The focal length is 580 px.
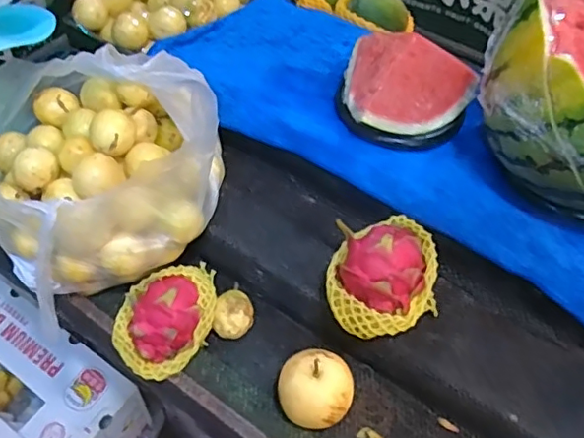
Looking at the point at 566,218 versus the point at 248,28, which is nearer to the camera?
the point at 566,218

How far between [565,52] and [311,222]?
324mm

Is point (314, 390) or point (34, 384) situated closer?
point (314, 390)

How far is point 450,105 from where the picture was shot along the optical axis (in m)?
0.677

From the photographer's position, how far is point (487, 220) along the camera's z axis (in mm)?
617

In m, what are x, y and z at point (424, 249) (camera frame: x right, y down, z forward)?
(0.143, 0.033, 0.633)

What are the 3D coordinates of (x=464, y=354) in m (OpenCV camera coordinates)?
(0.179, 0.142, 0.615)

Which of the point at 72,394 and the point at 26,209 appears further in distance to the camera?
the point at 72,394

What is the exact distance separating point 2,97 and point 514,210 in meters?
0.582

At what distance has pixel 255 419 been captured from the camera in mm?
629

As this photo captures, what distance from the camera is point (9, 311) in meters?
1.127

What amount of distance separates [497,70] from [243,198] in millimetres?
326

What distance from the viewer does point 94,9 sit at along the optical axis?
803mm

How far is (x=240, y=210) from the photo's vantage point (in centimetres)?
71.6

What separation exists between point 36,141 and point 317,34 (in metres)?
0.401

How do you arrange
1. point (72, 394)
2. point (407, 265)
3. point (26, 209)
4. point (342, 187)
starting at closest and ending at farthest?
point (26, 209) → point (407, 265) → point (342, 187) → point (72, 394)

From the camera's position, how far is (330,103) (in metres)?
0.715

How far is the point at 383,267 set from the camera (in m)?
0.577

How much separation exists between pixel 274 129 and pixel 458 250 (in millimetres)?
257

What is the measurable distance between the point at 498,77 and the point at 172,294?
40.0 centimetres

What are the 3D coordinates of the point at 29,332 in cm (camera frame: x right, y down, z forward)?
(-51.5, 22.2, 110.0)

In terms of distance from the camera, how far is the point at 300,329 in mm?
696

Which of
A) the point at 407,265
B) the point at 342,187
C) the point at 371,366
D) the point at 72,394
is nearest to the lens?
the point at 407,265
